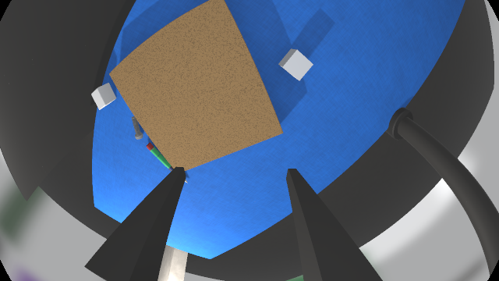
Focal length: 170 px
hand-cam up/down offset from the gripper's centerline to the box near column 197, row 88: up: 3.3 centimetres
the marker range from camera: 35.2 centimetres
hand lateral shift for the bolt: left: 22.5 centimetres
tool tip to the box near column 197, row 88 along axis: 16.0 centimetres
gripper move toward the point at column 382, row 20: right: 28.3 centimetres, up: 19.3 centimetres and forward: 20.3 centimetres
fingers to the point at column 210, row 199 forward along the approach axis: 20.2 centimetres
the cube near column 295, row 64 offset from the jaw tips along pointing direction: 16.3 centimetres
